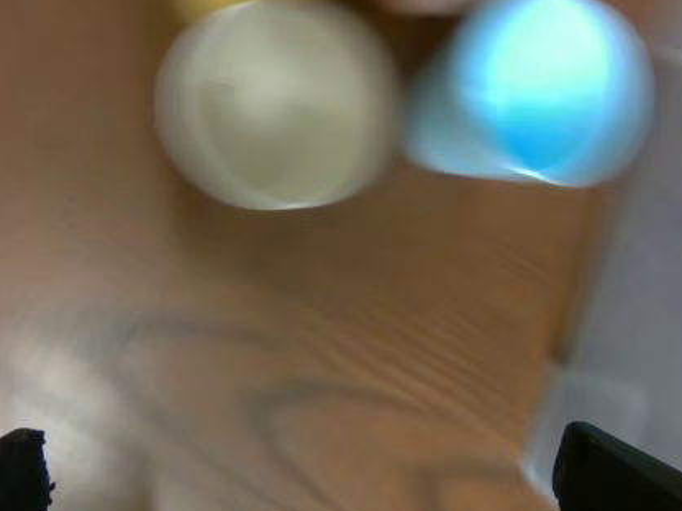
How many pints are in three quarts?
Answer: Six pints
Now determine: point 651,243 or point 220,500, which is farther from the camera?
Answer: Point 651,243.
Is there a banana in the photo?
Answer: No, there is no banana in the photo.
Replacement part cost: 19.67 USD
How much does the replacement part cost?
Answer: 19.67 USD
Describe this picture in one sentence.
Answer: A blurry view from above shows a pale round object and a blue cup-like object near the top of a brown wood-grain surface, with dark gripper tips at the lower corners.
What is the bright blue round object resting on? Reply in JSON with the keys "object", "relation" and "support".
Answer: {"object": "bright blue round object", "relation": "on", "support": "brown wooden surface"}
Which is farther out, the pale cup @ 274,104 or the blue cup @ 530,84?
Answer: The pale cup.
